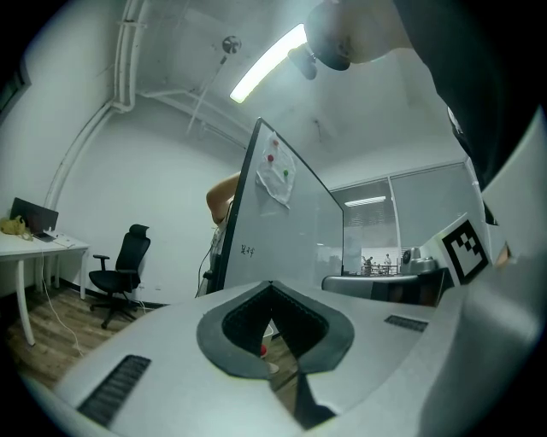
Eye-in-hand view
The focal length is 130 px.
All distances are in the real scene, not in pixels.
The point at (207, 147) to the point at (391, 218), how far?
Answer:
About 11 ft.
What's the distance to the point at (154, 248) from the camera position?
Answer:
Maybe 5 ft.
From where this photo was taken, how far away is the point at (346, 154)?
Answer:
The depth is 7 ft.
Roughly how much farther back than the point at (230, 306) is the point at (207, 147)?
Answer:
About 7 ft.
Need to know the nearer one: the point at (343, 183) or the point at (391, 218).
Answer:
The point at (391, 218).
